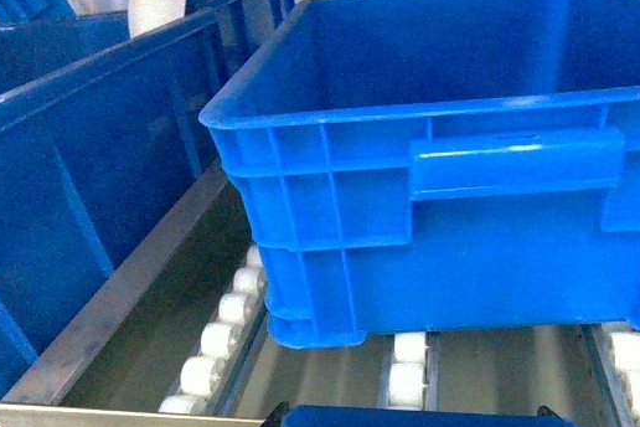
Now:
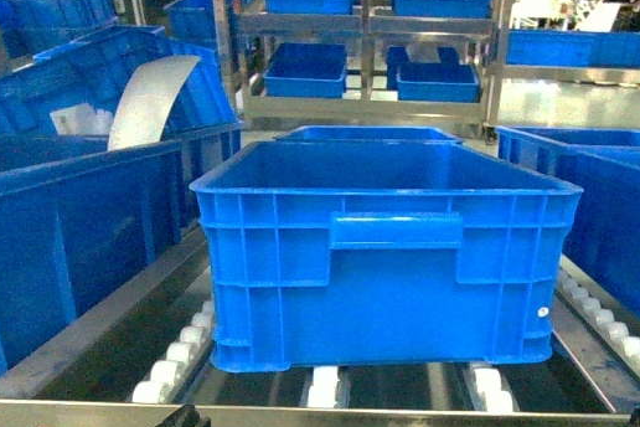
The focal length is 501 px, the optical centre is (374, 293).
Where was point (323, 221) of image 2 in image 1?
[399, 156]
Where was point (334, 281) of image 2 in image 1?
[419, 236]
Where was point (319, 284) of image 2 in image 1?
[398, 243]
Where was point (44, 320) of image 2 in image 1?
[73, 283]
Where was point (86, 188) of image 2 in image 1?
[92, 104]
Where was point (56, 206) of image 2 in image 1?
[54, 140]
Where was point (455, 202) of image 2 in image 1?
[614, 111]
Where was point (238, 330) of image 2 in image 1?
[295, 300]
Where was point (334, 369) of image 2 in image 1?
[421, 336]
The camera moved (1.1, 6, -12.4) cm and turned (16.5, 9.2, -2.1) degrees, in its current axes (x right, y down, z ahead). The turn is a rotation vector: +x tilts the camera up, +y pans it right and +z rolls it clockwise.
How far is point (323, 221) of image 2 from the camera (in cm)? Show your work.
Match in image 1: (399, 156)
Lens distortion: small
With the camera's turn undone = (399, 156) rotated by (-16.5, -9.2, 2.1) degrees = (321, 303)
Disparity in y = 303 - 221 = 82 px
Pixels from centre = 303 - 293 = 10 px
Depth = (focal length * move down - pixels from centre * move ahead) / disparity = (501 * 6 - 10 * (-12.4)) / 82 = (3006 - (-124)) / 82 = 3130 / 82 = 38.2 cm
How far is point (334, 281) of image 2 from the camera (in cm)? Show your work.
Match in image 1: (419, 236)
Lens distortion: small
With the camera's turn undone = (419, 236) rotated by (-16.5, -9.2, 2.1) degrees = (337, 382)
Disparity in y = 382 - 281 = 101 px
Pixels from centre = 382 - 293 = 89 px
Depth = (focal length * move down - pixels from centre * move ahead) / disparity = (501 * 6 - 89 * (-12.4)) / 101 = (3006 - (-1103.6)) / 101 = 4109.6 / 101 = 40.7 cm
